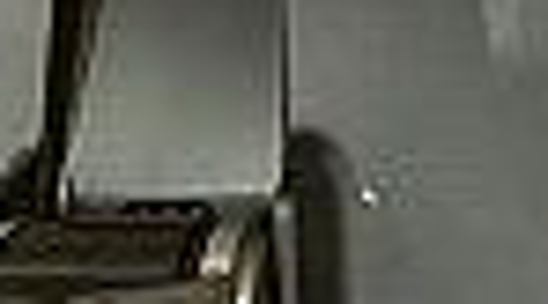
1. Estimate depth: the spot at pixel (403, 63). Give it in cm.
42.1 cm
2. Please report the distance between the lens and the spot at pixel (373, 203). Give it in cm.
41.3 cm
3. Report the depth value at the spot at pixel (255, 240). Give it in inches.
14.6 in
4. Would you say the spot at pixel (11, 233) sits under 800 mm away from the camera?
yes
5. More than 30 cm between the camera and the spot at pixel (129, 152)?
yes
